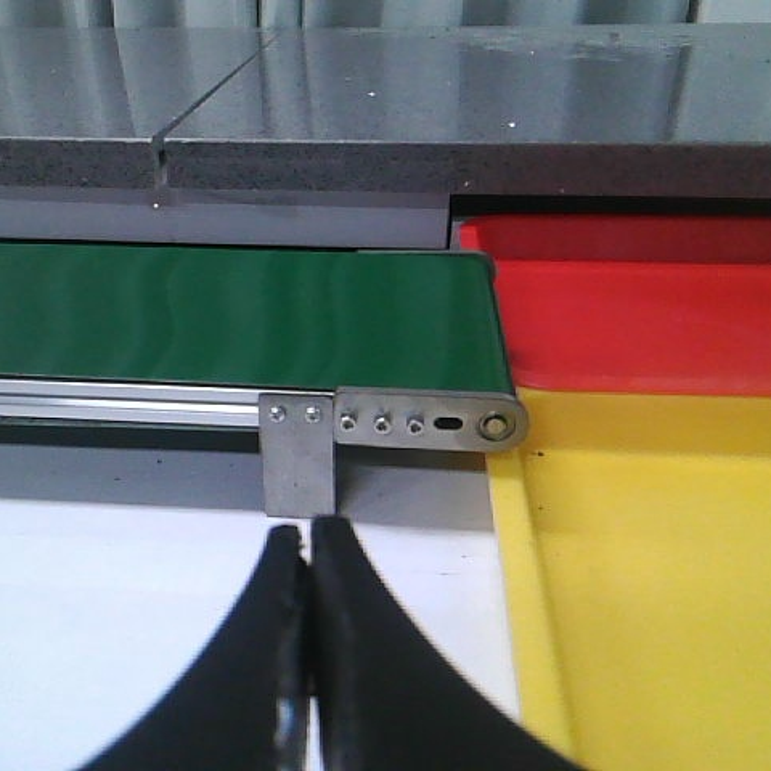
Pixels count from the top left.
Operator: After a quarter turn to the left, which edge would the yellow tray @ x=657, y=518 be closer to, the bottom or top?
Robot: Top
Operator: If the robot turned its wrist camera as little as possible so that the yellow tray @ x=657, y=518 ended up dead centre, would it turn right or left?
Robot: Right
